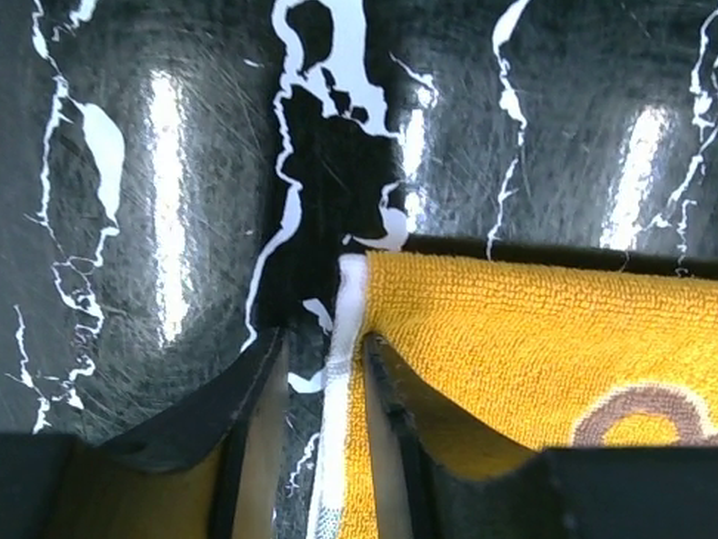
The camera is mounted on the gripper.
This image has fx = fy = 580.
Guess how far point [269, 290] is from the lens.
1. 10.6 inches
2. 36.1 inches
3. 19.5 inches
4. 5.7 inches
4

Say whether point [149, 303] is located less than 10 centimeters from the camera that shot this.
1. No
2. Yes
1

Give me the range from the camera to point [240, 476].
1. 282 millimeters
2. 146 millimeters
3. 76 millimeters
3

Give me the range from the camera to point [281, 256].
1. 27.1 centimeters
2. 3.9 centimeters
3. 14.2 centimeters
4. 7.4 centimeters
3

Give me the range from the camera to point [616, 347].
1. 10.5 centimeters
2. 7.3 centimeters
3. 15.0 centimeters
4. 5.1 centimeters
3

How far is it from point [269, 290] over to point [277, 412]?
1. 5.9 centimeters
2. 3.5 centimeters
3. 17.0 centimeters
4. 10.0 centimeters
2

